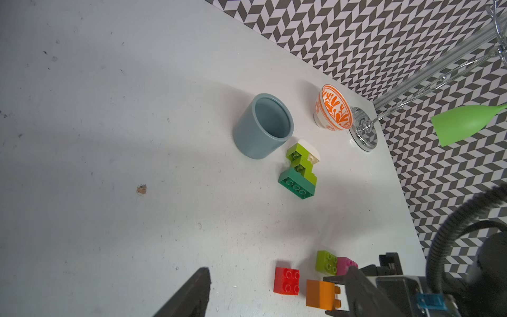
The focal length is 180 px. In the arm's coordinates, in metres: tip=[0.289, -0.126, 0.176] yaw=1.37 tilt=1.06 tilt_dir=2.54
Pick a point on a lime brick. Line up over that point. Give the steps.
Lime brick: at (326, 262)
Where the gripper would land: (194, 267)
Offset right in the picture ≈ 0.219 m
Offset up in the picture ≈ 0.008 m
Picture right, in the arm's axes = (cos(yaw), sin(yaw)) = (cos(1.37), sin(1.37)) = (0.199, 0.980)
Picture up, in the arm's axes = (-sin(yaw), cos(yaw)) = (-0.980, 0.199)
Move = offset right · picture right + offset up · picture up = 0.219 · (0.199, 0.980) + 0.008 · (-0.980, 0.199) = (0.036, 0.216) m
Goal = tip + move = (0.289, -0.126) + (0.036, 0.216) = (0.325, 0.090) m
Distance to move = √(0.036² + 0.216²) = 0.219 m
Lined up already (within 0.02 m)? 0.219 ≥ 0.02, so no
